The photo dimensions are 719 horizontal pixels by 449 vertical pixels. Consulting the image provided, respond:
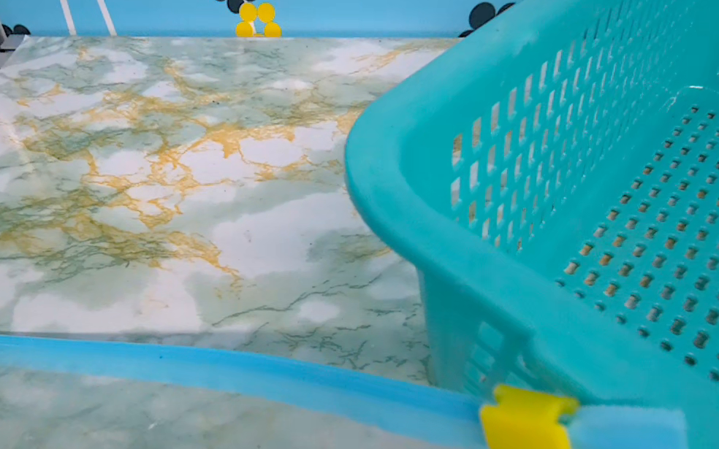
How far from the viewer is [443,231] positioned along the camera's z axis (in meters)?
0.121

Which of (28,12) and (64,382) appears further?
(28,12)

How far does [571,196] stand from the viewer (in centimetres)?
27.2

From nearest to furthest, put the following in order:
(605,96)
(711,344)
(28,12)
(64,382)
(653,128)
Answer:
1. (64,382)
2. (711,344)
3. (605,96)
4. (653,128)
5. (28,12)

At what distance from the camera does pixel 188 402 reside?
0.177m

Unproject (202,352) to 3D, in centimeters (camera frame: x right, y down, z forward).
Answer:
(-6.4, 4.9, 19.0)

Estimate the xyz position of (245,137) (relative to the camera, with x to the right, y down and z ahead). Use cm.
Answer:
(-7.2, -5.0, 30.3)

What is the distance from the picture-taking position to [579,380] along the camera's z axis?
0.101m

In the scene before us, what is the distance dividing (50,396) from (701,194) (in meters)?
0.335

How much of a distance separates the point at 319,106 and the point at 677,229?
20.9 centimetres

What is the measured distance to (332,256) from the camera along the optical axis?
23.6 centimetres

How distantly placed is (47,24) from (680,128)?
0.463 m

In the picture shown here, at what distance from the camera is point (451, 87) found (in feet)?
0.500

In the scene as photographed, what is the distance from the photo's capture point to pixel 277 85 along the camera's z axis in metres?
0.351

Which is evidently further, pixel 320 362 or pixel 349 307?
pixel 349 307

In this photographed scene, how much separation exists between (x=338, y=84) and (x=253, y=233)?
0.151 meters

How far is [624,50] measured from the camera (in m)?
0.254

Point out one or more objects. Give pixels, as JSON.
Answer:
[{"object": "blue zipper strip", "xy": [187, 361]}, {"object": "yellow slider", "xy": [528, 430]}]
